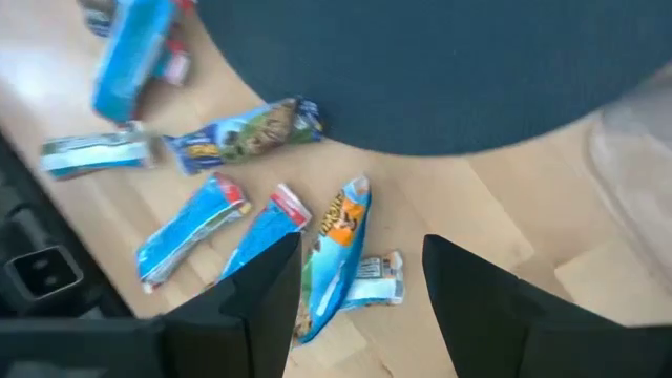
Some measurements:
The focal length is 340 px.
[request] How far is the blue-and-orange bar at (x=336, y=257) from the fingertips, broken down into sideways, up-down and forward-back?
(A) left: 1.0 cm, up: 6.5 cm, forward: 9.6 cm
(B) left: 1.0 cm, down: 6.5 cm, forward: 9.6 cm
[reply] (B)
